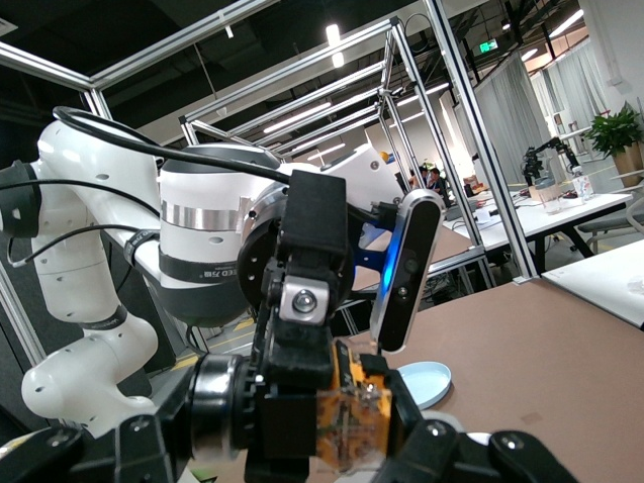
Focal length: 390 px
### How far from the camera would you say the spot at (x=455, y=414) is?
It's 74.5 centimeters away.

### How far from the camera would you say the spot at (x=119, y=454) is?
It's 10.1 centimeters away.

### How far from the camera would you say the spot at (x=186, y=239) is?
It's 30.4 centimeters away.

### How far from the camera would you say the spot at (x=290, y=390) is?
It's 12.4 centimeters away.

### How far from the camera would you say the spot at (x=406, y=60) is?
It's 189.1 centimeters away.

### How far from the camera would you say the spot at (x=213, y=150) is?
It's 28.3 centimeters away.

